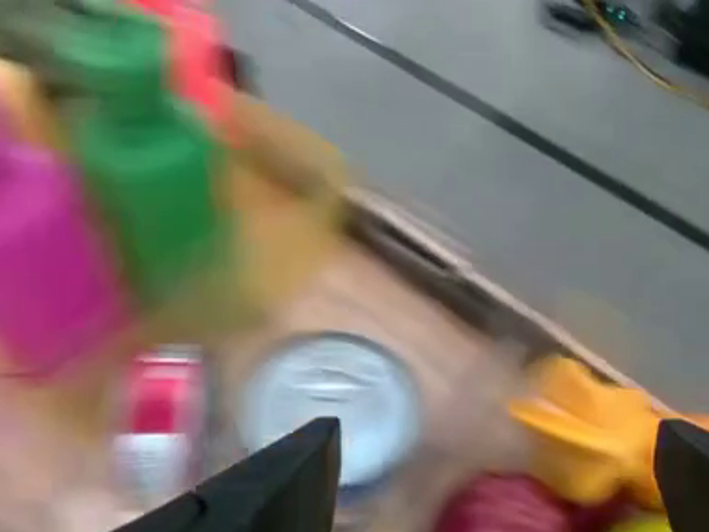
- Are the robot's fingers to the left of the tin can at (x=333, y=374)? (Y/N)
- N
- Would 40 cm of travel straight ahead put the fingertips further forward than the tin can at (x=333, y=374)? (Y/N)
- Y
